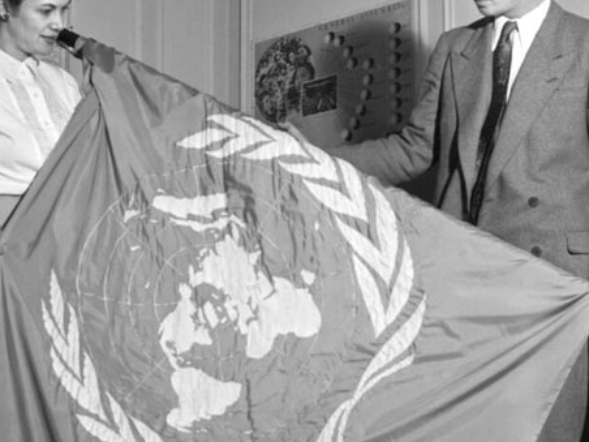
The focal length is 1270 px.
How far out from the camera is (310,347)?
2798mm

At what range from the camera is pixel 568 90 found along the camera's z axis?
3.01 metres

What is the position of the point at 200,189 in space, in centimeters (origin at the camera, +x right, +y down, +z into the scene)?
(-22, -7, 294)

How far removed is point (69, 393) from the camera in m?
2.77

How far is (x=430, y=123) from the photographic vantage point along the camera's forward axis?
3.30 m

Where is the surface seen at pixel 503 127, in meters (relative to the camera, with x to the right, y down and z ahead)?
(0.50, -0.22, 3.02)

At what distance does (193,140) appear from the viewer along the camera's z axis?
2982 millimetres

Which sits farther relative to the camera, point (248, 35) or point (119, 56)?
point (248, 35)

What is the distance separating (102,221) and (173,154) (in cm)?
23

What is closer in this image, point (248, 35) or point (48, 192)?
point (48, 192)

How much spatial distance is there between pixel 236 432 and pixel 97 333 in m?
0.38

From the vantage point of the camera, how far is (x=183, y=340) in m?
2.83

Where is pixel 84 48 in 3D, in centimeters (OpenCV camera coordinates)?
(-51, -41, 305)

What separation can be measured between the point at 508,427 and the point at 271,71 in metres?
2.88

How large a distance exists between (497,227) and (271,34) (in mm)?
2533

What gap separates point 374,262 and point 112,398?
0.65m

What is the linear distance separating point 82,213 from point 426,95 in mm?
975

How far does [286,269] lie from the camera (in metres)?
2.86

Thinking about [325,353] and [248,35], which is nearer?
[325,353]

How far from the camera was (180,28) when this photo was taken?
17.9 feet

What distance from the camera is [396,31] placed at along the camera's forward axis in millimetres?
4807
